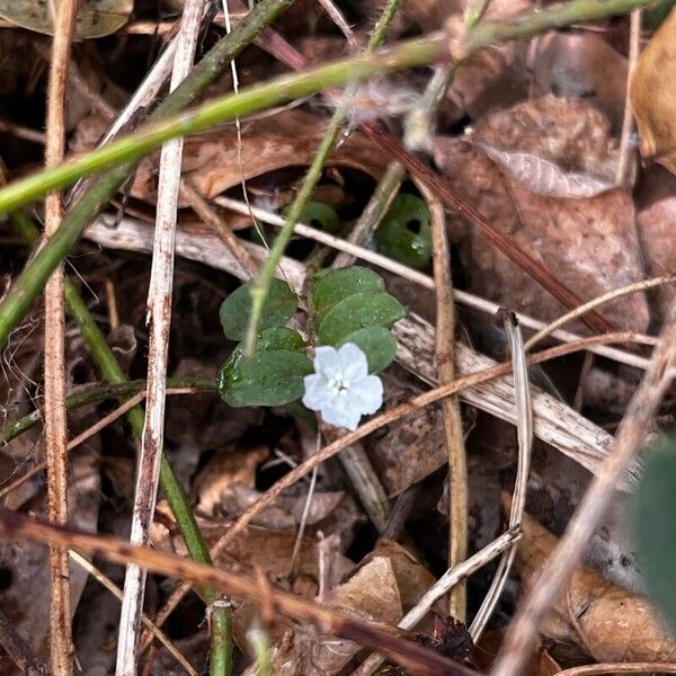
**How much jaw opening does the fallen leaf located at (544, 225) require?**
2.9 centimeters

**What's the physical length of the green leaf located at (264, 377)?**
1.2 centimeters

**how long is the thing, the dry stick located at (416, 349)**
8.2 centimeters

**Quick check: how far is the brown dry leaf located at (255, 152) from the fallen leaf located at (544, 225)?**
4.4 centimeters

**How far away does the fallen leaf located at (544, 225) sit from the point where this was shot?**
21.5 centimeters

